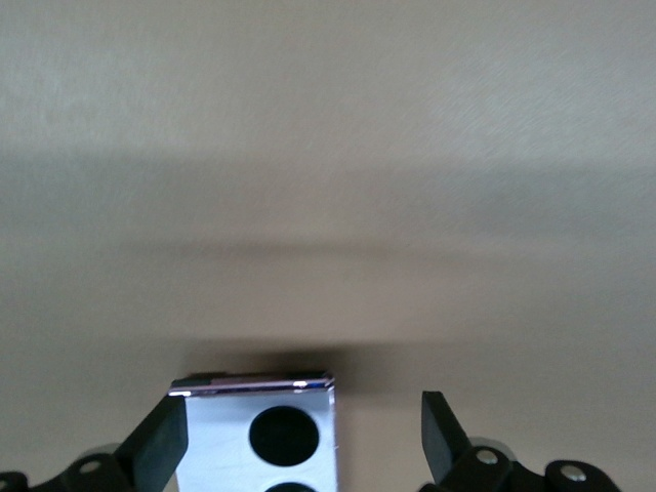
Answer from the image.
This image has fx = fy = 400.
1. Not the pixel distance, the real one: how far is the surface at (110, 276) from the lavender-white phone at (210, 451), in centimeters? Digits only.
9.1
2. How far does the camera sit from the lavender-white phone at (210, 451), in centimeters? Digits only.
18.0
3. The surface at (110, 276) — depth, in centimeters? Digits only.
17.2
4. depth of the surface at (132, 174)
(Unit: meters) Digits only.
0.162
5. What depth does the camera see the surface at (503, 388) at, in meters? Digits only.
0.192
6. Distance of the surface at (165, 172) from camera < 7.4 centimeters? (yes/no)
no
